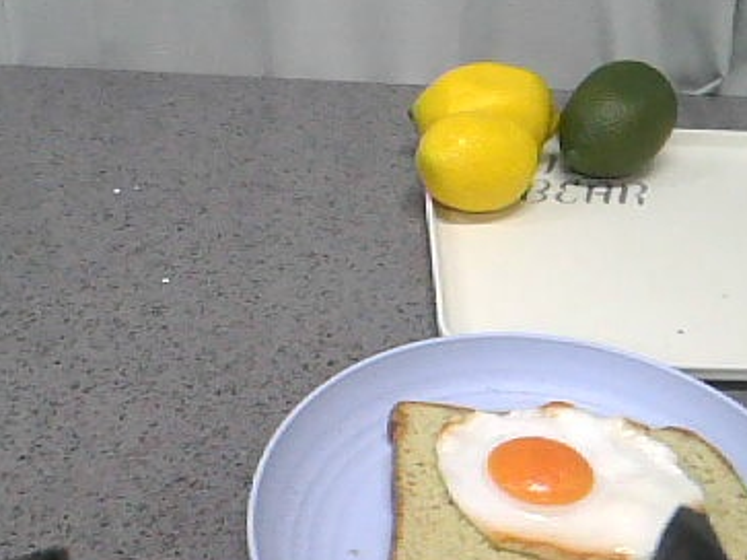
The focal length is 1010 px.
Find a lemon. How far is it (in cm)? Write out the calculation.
Location: (513, 91)
Opposite edges: (419, 94), (555, 106)
Apparent size = sqrt((555 - 419)**2 + (106 - 94)**2) = 137 px
Physical size ~ 8.3 cm
Depth = focal length * physical size / apparent size = 1010 * 8.3 / 137 = 61.2 cm
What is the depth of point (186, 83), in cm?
73.6
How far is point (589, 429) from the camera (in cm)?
41.0
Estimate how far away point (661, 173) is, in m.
0.660
